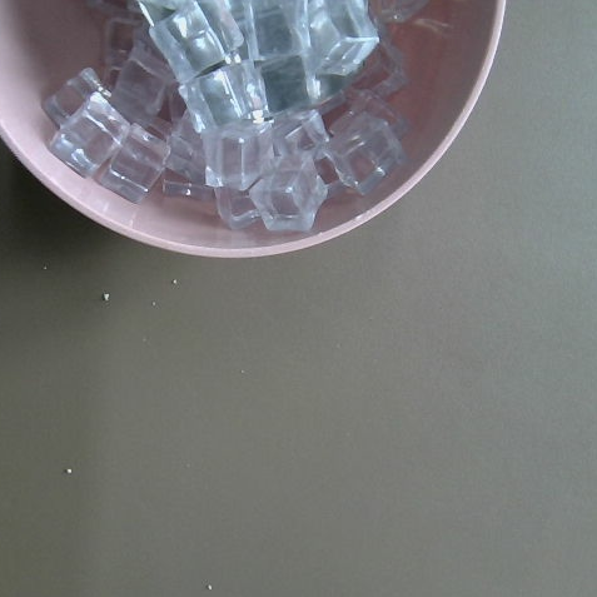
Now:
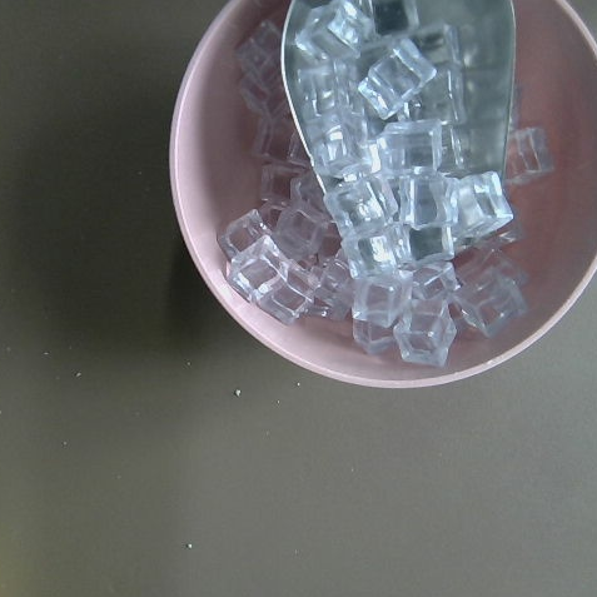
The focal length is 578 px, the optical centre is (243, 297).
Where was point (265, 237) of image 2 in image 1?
[95, 94]
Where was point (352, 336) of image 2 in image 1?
[217, 214]
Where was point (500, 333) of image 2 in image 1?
[374, 189]
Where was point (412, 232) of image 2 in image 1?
[264, 71]
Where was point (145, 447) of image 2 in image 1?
[7, 368]
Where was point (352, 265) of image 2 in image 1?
[196, 118]
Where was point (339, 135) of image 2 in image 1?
out of view
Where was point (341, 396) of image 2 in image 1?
[224, 291]
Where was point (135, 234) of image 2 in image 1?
out of view
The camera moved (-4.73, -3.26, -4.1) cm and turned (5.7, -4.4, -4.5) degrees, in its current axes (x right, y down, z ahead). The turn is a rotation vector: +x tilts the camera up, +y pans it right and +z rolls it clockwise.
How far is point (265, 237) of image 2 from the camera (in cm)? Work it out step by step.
Same point in image 1: (95, 94)
Lens distortion: small
Corrected for the turn = (95, 94) rotated by (-5.7, 4.4, 4.5) degrees = (158, 150)
Shift in x = 158 − 265 = -107 px
Pixels from centre = 158 − 243 = -85 px
Depth = (focal length × move right − pixels from centre × move ahead) / shift = (578 × (-4.73) − (-85) × (-4.1)) / (-107) = (-2733.94 − 348.5) / (-107) = -3082.44 / (-107) = 28.8 cm
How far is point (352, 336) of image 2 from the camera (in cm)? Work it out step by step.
Same point in image 1: (217, 214)
Lens distortion: small
Corrected for the turn = (217, 214) rotated by (-5.7, 4.4, 4.5) degrees = (266, 272)
Shift in x = 266 − 352 = -86 px
Pixels from centre = 266 − 243 = 23 px
Depth = (focal length × move right − pixels from centre × move ahead) / shift = (578 × (-4.73) − 23 × (-4.1)) / (-86) = (-2733.94 − (-94.3)) / (-86) = -2639.64 / (-86) = 30.7 cm
